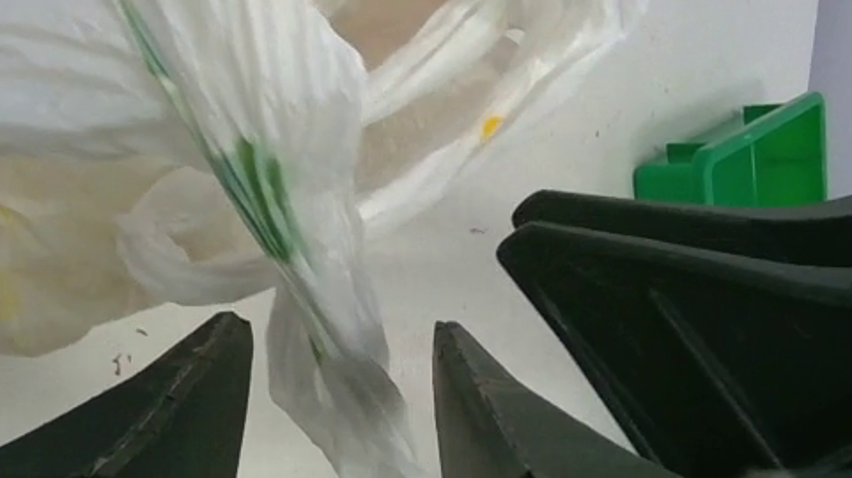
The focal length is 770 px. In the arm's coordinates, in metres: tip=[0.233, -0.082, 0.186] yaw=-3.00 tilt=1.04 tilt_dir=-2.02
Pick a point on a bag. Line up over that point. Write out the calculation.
Bag: pixel (52, 85)
Where the gripper would land: (338, 332)
Gap right in the image ~ -0.050 m
Gap up in the image ~ 0.044 m
Image right, in the arm's axes = (cos(yaw), sin(yaw)) = (cos(-3.00), sin(-3.00)) = (-0.990, -0.141)
Image up, in the arm's axes = (-sin(yaw), cos(yaw)) = (0.141, -0.990)
Move = gap right * image right + gap up * image up = -0.050 * (-0.990, -0.141) + 0.044 * (0.141, -0.990) = (0.056, -0.037) m
New position = tip + move = (0.233, -0.082) + (0.056, -0.037) = (0.289, -0.119) m
Length of the move = sqrt(0.056**2 + (-0.037)**2) = 0.067 m
Lined up before the move (within 0.02 m)? 0.067 >= 0.02, so no
